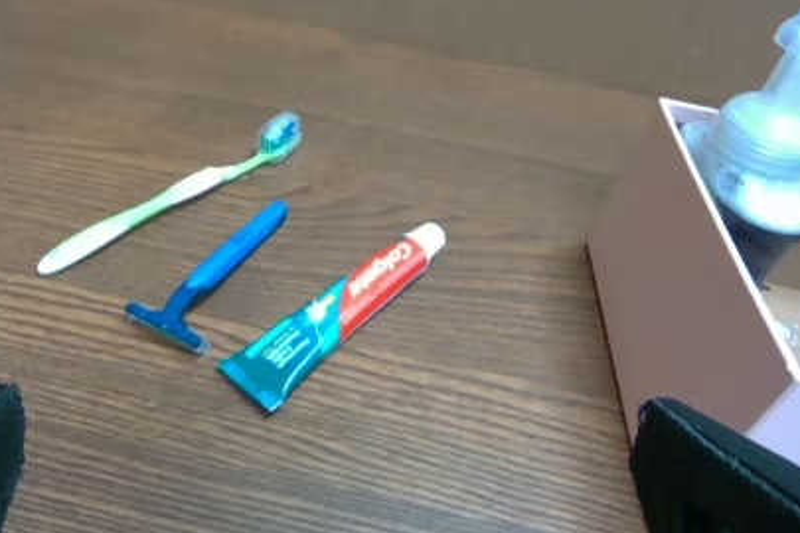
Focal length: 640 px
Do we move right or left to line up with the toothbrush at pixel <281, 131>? left
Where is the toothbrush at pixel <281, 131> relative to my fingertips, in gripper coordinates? Left: 0.029 m, then down: 0.073 m, then forward: 0.321 m
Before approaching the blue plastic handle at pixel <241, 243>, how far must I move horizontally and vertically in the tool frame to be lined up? Left: 0.043 m, then down: 0.097 m
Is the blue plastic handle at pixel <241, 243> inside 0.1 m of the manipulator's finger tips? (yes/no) No
